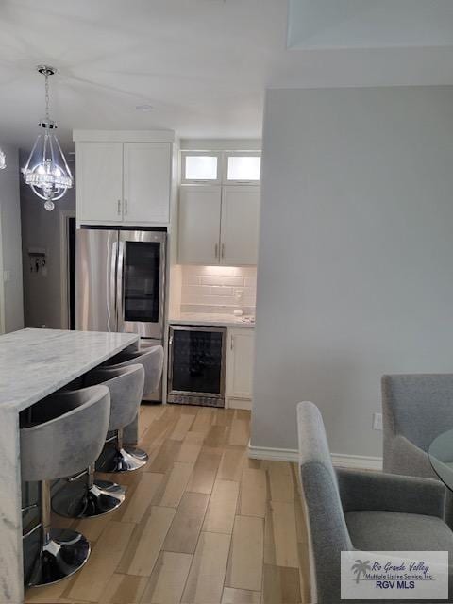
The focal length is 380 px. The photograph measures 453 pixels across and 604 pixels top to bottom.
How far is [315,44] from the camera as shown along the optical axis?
2.14 m

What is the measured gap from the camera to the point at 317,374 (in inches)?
109

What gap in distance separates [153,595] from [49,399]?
3.51 ft

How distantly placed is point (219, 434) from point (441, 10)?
320cm

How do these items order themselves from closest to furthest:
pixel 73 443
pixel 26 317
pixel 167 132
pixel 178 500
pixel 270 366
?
1. pixel 73 443
2. pixel 178 500
3. pixel 270 366
4. pixel 167 132
5. pixel 26 317

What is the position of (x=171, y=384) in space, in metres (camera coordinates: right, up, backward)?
(-0.56, -0.84, -3.89)

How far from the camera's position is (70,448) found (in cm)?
162

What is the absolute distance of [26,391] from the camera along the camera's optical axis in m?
1.59

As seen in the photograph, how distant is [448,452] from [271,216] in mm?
1789

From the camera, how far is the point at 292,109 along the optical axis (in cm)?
265

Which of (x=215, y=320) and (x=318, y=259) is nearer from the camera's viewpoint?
(x=318, y=259)

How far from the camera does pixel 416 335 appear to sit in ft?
8.79

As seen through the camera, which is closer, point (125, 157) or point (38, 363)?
point (38, 363)

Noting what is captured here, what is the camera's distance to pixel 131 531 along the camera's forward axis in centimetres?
204

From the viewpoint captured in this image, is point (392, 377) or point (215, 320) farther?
point (215, 320)

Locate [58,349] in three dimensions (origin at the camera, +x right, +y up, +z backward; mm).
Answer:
(-1005, -286, -2289)

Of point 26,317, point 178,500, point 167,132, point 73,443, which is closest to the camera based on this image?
point 73,443

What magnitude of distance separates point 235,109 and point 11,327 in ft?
11.4

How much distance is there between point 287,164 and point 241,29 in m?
0.92

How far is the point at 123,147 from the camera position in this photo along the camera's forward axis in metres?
3.69

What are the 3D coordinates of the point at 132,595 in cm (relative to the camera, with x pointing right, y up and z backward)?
(-41, -127, -165)

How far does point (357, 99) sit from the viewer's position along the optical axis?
2.60 metres

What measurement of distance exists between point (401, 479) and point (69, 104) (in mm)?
3370
